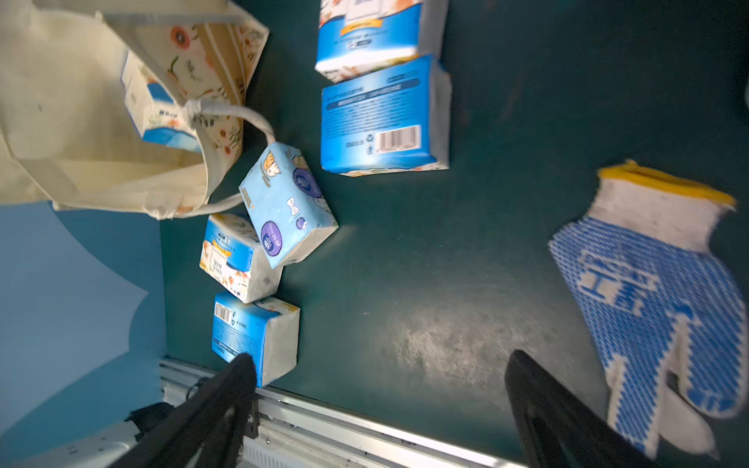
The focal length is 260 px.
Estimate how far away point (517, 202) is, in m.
0.260
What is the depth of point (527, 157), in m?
0.255
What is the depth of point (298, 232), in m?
0.342
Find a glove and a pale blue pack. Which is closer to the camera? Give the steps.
Glove: at (656, 295), depth ≈ 20.0 cm
Pale blue pack: at (287, 207), depth ≈ 35.1 cm
Compare the depths: 20.0 < 35.1
Closer to the camera: glove
